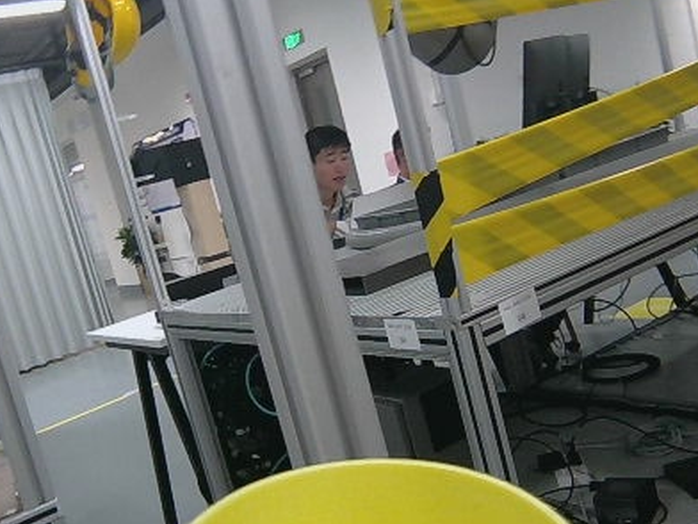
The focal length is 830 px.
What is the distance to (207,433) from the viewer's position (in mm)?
2273

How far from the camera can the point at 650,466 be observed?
2.161m

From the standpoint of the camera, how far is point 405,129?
1.193m

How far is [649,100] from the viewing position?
4.921 ft

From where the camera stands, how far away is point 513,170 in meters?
1.315

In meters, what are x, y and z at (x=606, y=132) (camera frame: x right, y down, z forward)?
(0.439, -0.221, 1.434)

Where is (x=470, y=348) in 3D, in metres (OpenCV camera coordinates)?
(0.179, 0.127, 1.221)

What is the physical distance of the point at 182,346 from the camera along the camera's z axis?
7.261 ft

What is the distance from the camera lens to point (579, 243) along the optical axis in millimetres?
1436

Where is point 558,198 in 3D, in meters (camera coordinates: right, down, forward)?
(0.342, -0.104, 1.371)

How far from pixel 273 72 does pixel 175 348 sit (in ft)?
6.314

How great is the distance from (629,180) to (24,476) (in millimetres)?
1098

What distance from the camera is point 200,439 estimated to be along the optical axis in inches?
89.99

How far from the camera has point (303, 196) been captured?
371mm

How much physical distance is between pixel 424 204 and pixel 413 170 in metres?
0.052

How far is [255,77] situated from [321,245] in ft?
0.266
